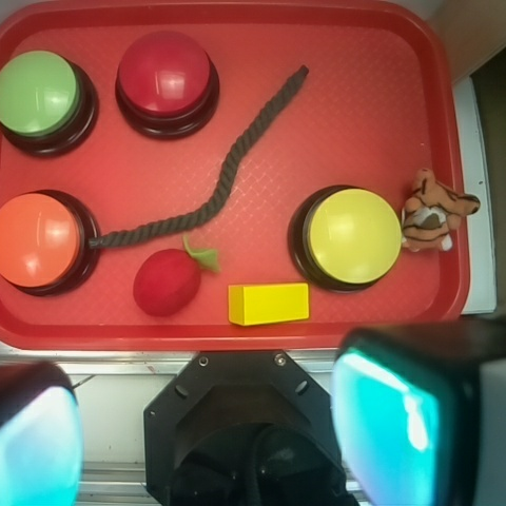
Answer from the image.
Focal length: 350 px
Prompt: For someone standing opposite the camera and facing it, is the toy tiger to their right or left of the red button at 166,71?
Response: Left

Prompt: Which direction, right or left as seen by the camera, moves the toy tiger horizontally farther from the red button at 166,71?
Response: Right

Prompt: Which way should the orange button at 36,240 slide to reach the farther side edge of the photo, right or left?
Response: Right

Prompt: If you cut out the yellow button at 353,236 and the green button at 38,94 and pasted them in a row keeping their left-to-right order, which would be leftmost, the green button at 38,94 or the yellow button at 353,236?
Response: The green button

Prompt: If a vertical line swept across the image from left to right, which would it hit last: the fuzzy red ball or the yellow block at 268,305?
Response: The yellow block

